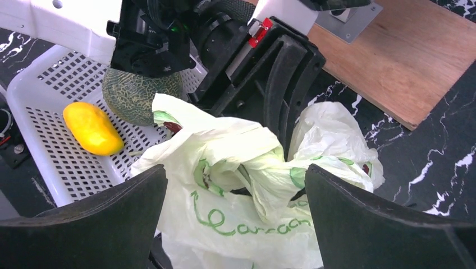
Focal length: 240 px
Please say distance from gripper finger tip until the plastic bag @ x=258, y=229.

about 6.6 cm

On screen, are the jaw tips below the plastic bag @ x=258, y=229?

no

